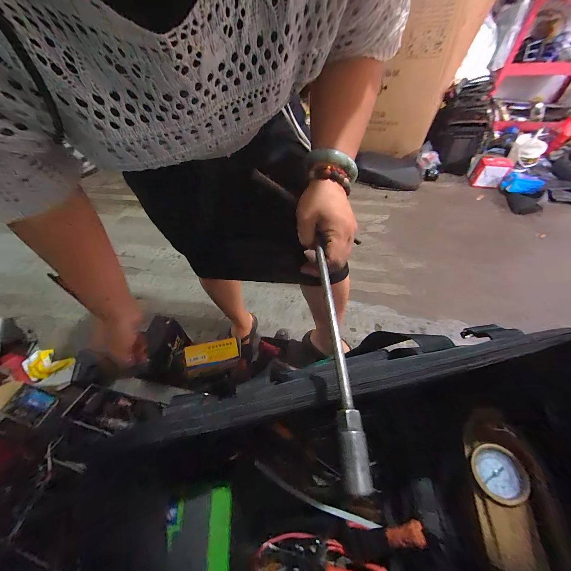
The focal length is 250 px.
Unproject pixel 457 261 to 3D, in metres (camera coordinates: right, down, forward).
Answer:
(0.904, -0.128, 1.321)

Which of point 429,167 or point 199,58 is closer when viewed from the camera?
point 199,58

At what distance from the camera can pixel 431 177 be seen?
5.196ft

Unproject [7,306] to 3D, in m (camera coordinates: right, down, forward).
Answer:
(-1.258, 0.097, 1.106)

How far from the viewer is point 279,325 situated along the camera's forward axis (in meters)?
0.992

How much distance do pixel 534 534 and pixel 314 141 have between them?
50.5 centimetres

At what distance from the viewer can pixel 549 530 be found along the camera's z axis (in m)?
0.251

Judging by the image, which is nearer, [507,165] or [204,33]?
[204,33]

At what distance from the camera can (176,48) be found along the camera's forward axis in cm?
16.3

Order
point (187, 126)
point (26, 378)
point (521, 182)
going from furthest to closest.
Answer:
point (521, 182) > point (26, 378) > point (187, 126)

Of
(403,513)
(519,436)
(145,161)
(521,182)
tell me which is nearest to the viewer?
(145,161)

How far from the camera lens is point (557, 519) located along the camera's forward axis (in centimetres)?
25.1

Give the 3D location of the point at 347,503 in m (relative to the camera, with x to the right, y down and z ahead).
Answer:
(0.090, 0.319, 0.366)

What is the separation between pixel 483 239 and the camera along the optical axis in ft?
4.342

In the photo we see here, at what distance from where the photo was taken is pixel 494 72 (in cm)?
159.2

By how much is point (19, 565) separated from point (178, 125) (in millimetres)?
906

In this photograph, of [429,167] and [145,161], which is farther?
[429,167]

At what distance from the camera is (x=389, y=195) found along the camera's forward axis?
4.853 ft

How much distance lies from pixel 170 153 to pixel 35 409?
0.965 metres

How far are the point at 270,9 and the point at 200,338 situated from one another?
0.986 metres

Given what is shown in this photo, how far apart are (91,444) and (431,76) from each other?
6.809 feet

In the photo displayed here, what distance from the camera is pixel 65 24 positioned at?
147mm

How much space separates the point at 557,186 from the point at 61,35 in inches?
85.51
